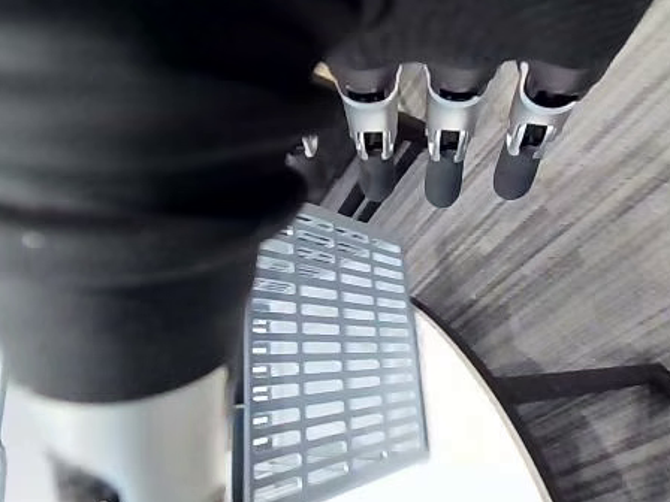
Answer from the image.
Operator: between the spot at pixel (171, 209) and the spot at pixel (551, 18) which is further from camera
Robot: The spot at pixel (551, 18)
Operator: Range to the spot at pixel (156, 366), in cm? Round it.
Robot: About 6 centimetres
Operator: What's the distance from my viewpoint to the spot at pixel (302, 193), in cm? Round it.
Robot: About 7 centimetres
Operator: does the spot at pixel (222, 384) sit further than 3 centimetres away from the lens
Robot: Yes
